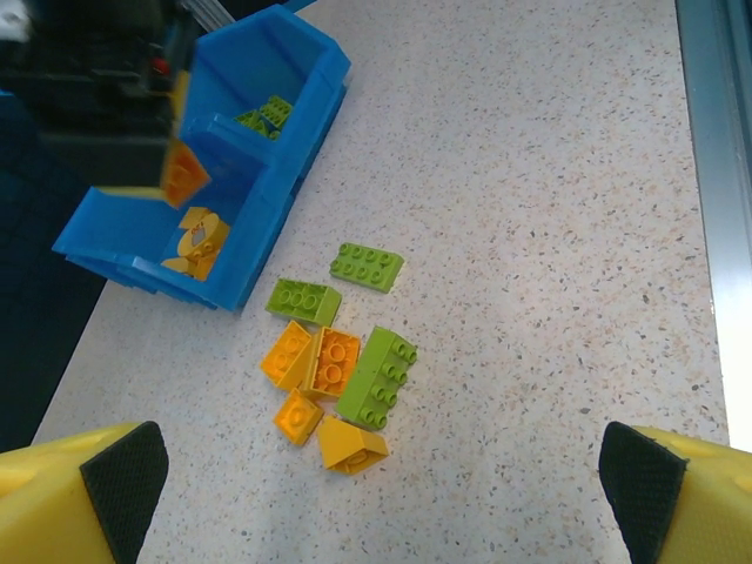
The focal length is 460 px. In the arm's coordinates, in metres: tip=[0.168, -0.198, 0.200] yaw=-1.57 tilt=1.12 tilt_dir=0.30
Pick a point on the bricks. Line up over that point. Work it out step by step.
Bricks: pixel (376, 375)
Going straight down, the gripper lands at: (578, 520)
Offset right in the picture: about -0.102 m
Offset up in the picture: about 0.086 m
Picture right, in the arm's axes = (cos(yaw), sin(yaw)) = (cos(-1.57), sin(-1.57)) = (0.001, -1.000)
Picture up, in the arm's axes = (-sin(yaw), cos(yaw)) = (1.000, 0.001)
Move = offset right * picture right + offset up * picture up = -0.102 * (0.001, -1.000) + 0.086 * (1.000, 0.001) = (0.086, 0.102) m
New position = tip + move = (0.168, -0.198) + (0.086, 0.102) = (0.254, -0.096) m
Distance to move = sqrt(0.086^2 + 0.102^2) = 0.133 m
Lined up before the move (within 0.02 m)? 0.133 >= 0.02, so no
